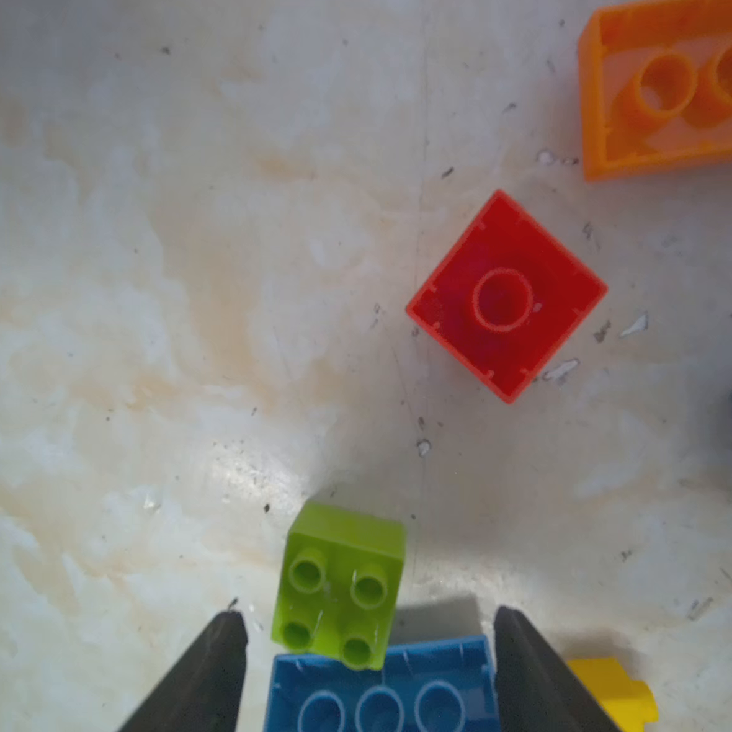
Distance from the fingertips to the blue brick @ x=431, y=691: three centimetres.
